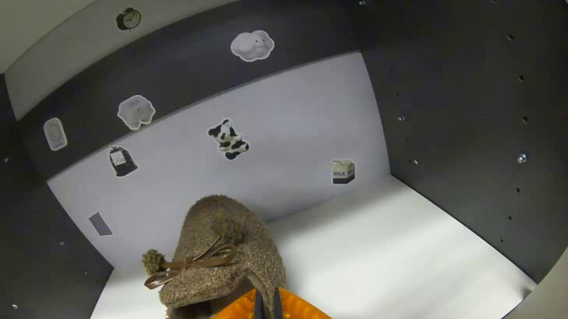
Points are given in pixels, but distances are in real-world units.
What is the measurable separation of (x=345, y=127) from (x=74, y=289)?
19.77 inches

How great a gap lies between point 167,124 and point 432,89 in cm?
31.5

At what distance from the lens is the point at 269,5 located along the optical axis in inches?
10.54

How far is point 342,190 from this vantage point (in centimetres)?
38.4

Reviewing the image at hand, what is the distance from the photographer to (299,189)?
14.53 inches

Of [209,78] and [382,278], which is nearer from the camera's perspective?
[382,278]

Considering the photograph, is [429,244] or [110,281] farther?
[110,281]

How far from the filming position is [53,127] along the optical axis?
0.26 meters

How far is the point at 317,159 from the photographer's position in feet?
1.17

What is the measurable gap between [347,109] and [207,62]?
0.20 metres

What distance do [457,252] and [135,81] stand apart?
0.45 metres

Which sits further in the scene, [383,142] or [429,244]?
[383,142]

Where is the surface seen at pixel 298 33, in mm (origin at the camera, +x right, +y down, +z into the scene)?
(22, -186, 288)

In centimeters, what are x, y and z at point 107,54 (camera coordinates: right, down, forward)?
(-23.5, -16.8, 24.9)

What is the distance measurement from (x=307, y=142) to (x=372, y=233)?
162 millimetres

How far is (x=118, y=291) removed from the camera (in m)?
0.29

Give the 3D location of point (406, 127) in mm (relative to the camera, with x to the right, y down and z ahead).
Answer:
(152, -47, 281)

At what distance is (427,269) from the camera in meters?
0.20

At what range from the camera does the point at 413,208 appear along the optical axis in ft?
0.97

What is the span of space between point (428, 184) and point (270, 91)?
9.55 inches

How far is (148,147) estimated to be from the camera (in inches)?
12.15
